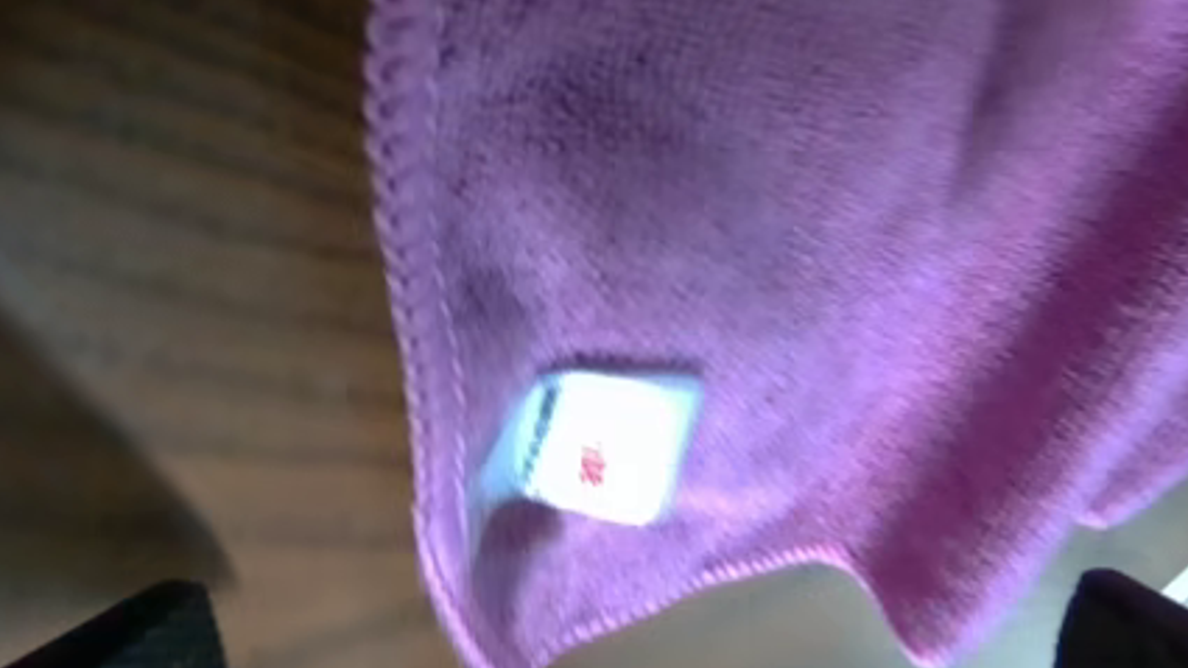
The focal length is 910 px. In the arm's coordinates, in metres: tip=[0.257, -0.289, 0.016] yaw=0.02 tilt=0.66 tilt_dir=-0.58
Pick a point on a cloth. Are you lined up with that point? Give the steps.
Cloth: pixel (935, 113)
Spot straight below the gripper: (521, 479)
Offset right in the picture: about 0.061 m
Offset up in the picture: about 0.028 m
Picture right, in the arm's axes = (cos(yaw), sin(yaw)) = (cos(0.02), sin(0.02)) = (1.000, 0.020)
Picture up, in the arm's axes = (-sin(yaw), cos(yaw)) = (-0.020, 1.000)
Move = offset right * picture right + offset up * picture up = 0.061 * (1.000, 0.020) + 0.028 * (-0.020, 1.000) = (0.060, 0.029) m
Target = tip + move = (0.257, -0.289) + (0.060, 0.029) = (0.317, -0.260) m
Distance to move = sqrt(0.060^2 + 0.029^2) = 0.067 m
Lined up (within 0.02 m)? 0.067 >= 0.02, so no
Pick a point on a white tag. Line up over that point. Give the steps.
White tag: pixel (588, 454)
Spot straight below the gripper: (521, 479)
Offset right in the picture: about 0.008 m
Offset up in the picture: about -0.001 m
Picture right, in the arm's axes = (cos(yaw), sin(yaw)) = (cos(0.02), sin(0.02)) = (1.000, 0.020)
Picture up, in the arm's axes = (-sin(yaw), cos(yaw)) = (-0.020, 1.000)
Move = offset right * picture right + offset up * picture up = 0.008 * (1.000, 0.020) + (-0.001) * (-0.020, 1.000) = (0.008, -0.001) m
Target = tip + move = (0.257, -0.289) + (0.008, -0.001) = (0.265, -0.290) m
Distance to move = sqrt(0.008^2 + (-0.001)^2) = 0.008 m
Lined up already (within 0.02 m)? 0.008 < 0.02, so yes
